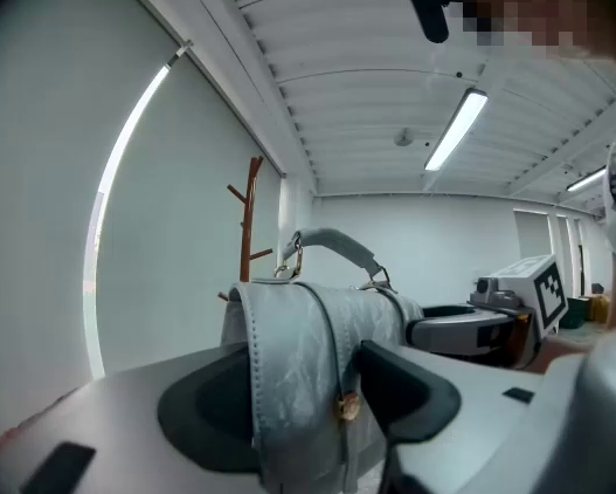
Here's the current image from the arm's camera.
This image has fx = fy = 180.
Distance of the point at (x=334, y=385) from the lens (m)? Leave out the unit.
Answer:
0.07
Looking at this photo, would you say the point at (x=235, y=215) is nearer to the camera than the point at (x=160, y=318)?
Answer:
No.
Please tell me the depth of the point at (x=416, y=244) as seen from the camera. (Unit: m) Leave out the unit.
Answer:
2.79
